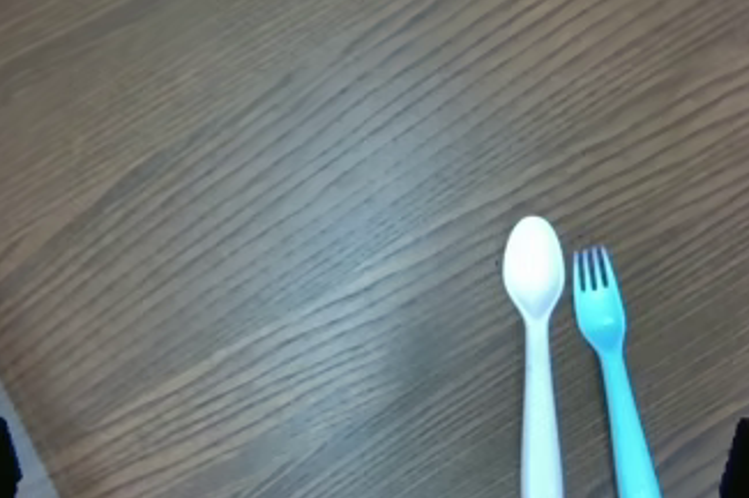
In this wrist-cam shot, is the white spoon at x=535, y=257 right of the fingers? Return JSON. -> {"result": true}
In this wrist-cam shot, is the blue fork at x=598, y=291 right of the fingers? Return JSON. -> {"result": true}
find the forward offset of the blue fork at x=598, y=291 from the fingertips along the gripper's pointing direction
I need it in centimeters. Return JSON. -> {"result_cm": 27.4}
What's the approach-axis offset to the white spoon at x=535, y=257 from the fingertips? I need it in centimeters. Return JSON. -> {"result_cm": 28.1}
